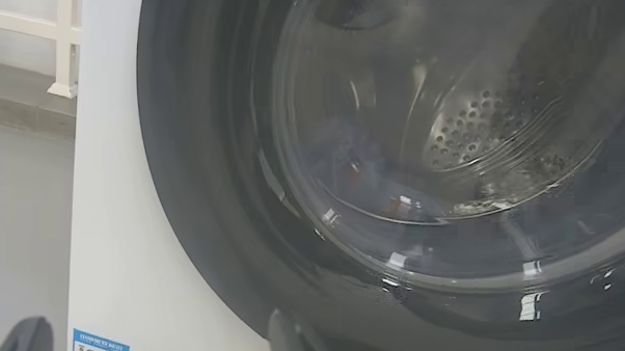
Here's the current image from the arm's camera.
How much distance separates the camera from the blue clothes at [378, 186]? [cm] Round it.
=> Roughly 44 centimeters.
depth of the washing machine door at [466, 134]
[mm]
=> It's roughly 427 millimeters from the lens.
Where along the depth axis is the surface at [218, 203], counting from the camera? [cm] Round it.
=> 40 centimeters, roughly.
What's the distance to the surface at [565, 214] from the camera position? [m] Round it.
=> The depth is 0.43 meters.
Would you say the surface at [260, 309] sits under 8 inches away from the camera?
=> Nope
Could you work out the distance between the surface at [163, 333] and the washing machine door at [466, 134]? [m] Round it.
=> Roughly 0.33 meters in a straight line.
